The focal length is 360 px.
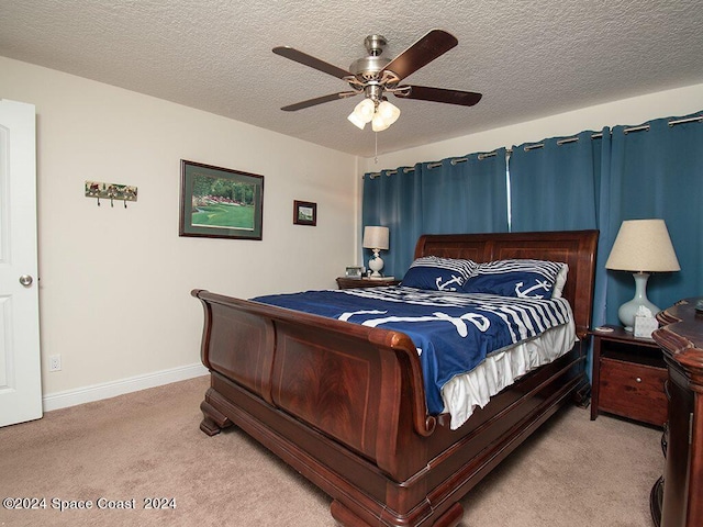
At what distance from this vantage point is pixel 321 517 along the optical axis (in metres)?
1.58

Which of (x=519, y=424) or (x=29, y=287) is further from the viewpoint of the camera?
(x=29, y=287)

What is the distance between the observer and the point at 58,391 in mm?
2623

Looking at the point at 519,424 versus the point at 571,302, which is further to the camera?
the point at 571,302

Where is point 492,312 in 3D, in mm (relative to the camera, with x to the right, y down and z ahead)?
(751, 260, 1926)

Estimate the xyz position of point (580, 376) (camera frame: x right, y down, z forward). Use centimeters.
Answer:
(178, 88, 282)

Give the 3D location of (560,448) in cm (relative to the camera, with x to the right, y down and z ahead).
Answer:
(125, 111, 216)

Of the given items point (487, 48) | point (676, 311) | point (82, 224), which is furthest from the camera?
point (82, 224)

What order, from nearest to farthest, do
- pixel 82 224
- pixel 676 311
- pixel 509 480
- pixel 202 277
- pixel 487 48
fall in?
pixel 676 311 < pixel 509 480 < pixel 487 48 < pixel 82 224 < pixel 202 277

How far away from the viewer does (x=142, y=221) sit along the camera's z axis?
299cm

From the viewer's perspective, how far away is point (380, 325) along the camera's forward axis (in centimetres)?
162

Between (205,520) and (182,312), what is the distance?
2.03 m

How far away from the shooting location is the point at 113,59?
240cm

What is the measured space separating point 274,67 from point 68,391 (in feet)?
9.05

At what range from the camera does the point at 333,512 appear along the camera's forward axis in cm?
148

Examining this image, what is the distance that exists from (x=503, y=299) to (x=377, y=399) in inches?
62.4

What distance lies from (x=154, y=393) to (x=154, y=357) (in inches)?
12.2

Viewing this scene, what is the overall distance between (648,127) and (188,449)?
12.6 feet

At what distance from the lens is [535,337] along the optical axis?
2.13 m

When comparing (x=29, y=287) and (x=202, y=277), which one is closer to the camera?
(x=29, y=287)

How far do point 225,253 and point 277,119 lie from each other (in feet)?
4.54

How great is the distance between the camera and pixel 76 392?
2680mm

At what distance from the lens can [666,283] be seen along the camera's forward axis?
8.71 ft
